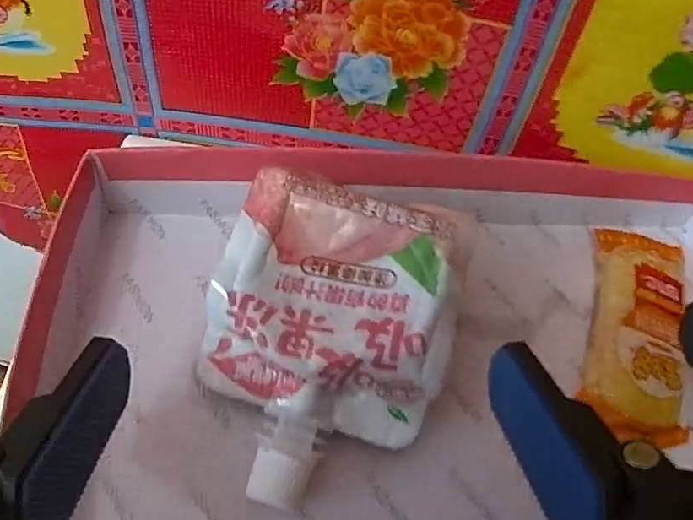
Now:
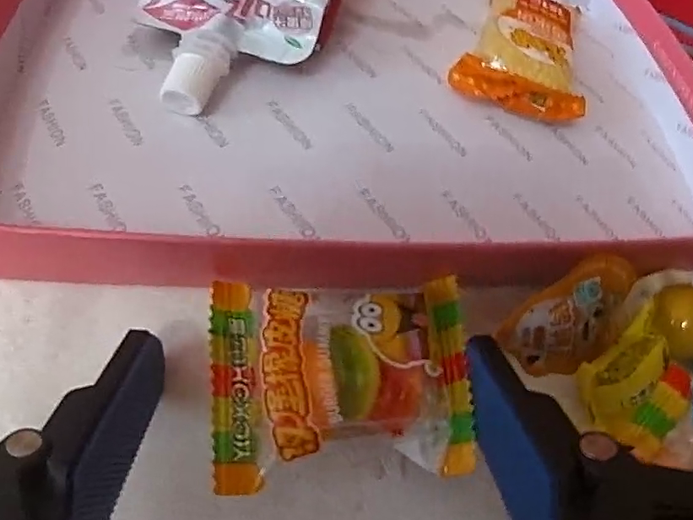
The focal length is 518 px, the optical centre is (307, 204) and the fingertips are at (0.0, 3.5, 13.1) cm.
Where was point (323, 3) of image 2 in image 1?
[438, 377]
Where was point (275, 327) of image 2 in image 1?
out of view
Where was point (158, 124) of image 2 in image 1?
[246, 516]
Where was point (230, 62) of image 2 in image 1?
[323, 445]
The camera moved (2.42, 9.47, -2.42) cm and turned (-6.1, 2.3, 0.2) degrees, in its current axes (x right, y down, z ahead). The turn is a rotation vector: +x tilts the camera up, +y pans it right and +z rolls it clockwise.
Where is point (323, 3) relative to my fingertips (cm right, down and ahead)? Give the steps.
Same point in image 1: (438, 377)
Lens distortion: small
Corrected for the turn = (438, 377) rotated by (6.1, -2.3, -0.2) degrees = (413, 316)
Parallax in y = 316 - 3 = 313 px
Pixels from centre = 316 - 204 = 112 px
Depth = (focal length * move down - pixels from centre * move ahead) / parallax = (518 * 9.47 - 112 * (-2.42)) / 313 = (4905.46 - (-271.04)) / 313 = 5176.5 / 313 = 16.5 cm
Right of the camera ~ 0.5 cm
Down from the camera ~ -6.7 cm
Offset = (right, down, depth) - fingertips = (0.5, -6.7, 16.5) - (0.0, 3.5, 13.1) = (0.5, -10.2, 3.4) cm
Would the fingertips close on that exact spot? no
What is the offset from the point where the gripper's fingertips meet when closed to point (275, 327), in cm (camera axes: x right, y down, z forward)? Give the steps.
Same point in image 1: out of view, so can't triangulate
Depth ~ 10.1 cm
Right of the camera = (x - centre x) * depth / focal length = (275 - 307) * 10.1 / 518 = -0.6 cm
Down from the camera = (y - centre y) * depth / focal length = (327 - 204) * 10.1 / 518 = 2.4 cm
Offset = (right, down, depth) - fingertips = (-0.6, 2.4, 10.1) - (0.0, 3.5, 13.1) = (-0.6, -1.1, -3.0) cm
Would the fingertips close on that exact spot? maybe
